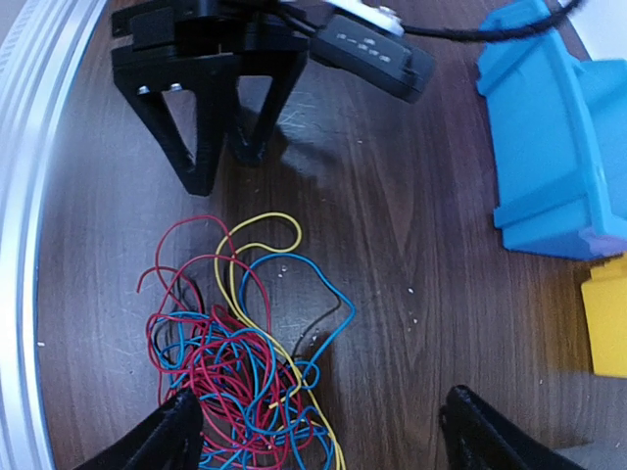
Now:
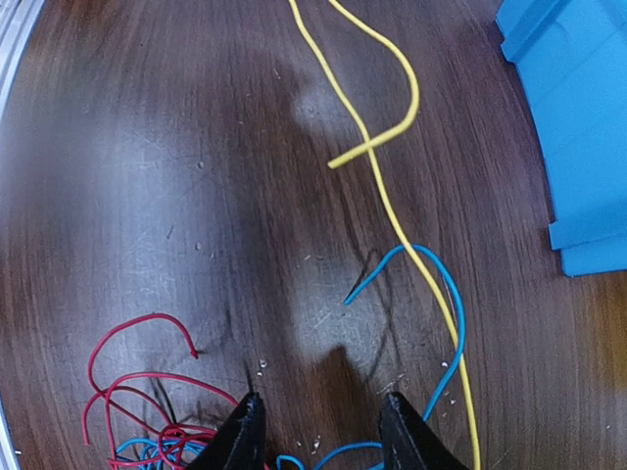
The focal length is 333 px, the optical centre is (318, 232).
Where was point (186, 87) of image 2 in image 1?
hidden
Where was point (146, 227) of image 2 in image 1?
hidden
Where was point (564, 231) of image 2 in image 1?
[506, 210]
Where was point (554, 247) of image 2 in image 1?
[496, 225]
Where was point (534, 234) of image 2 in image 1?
[482, 215]
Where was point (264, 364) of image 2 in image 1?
[284, 269]
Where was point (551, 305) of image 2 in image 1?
[492, 267]
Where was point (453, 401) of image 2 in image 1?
[415, 321]
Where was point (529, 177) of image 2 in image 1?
[483, 176]
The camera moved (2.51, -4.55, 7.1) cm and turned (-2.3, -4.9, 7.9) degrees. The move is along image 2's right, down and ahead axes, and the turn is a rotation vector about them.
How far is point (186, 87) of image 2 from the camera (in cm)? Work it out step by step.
In image 1: hidden, so can't triangulate
Estimated depth ≈ 17.3 cm
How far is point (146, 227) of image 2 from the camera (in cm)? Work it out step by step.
In image 1: hidden, so can't triangulate
Estimated depth ≈ 15.6 cm
